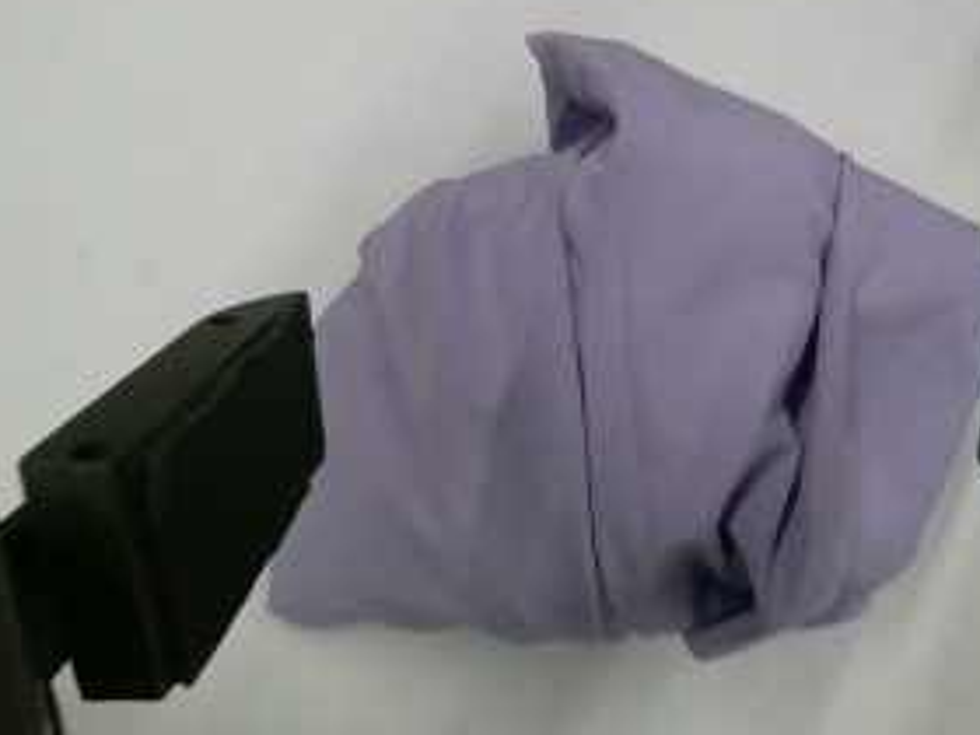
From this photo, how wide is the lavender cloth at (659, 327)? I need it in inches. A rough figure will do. Just about 5 in.
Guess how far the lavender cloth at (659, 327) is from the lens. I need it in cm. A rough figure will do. Looks like 13 cm.
